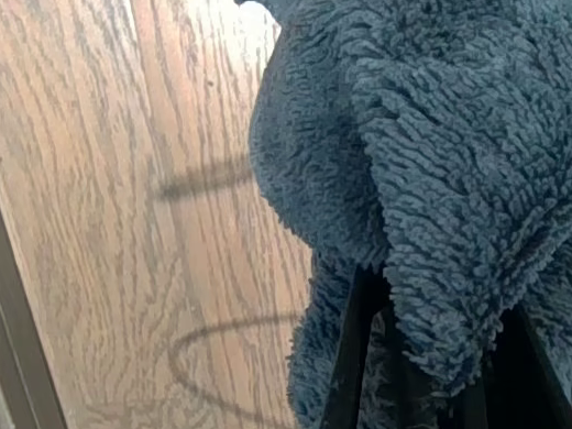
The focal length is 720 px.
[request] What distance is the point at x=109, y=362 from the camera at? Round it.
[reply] 55 centimeters
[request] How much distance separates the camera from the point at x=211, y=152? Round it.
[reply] 49 centimeters
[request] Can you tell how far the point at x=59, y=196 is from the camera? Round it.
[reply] 51 centimeters
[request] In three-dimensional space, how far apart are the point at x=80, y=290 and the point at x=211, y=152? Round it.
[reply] 14 centimeters
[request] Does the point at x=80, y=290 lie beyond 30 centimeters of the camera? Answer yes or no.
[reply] yes
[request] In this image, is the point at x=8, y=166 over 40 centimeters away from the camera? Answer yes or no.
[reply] yes
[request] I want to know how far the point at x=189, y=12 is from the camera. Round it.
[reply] 46 centimeters
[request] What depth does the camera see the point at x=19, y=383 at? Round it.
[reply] 51 centimeters
